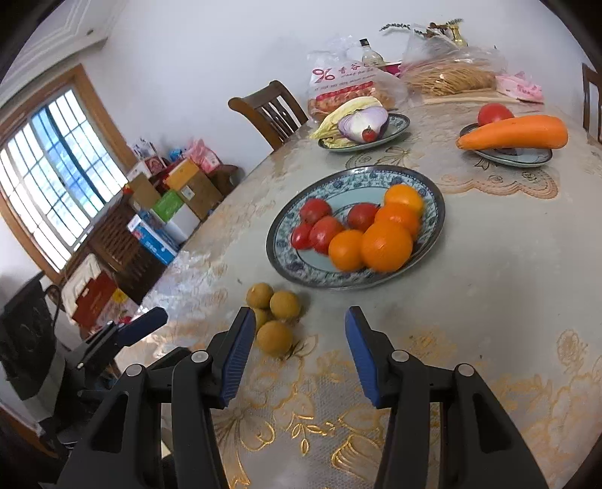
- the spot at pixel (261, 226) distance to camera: 30.5 cm
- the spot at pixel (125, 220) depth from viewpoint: 146.3 cm
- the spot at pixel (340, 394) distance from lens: 12.4 cm
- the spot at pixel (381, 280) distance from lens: 14.7 cm
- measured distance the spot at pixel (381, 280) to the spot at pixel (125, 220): 199.7 cm
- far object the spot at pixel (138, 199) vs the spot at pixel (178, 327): The spot at pixel (138, 199)
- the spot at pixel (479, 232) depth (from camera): 15.4 cm
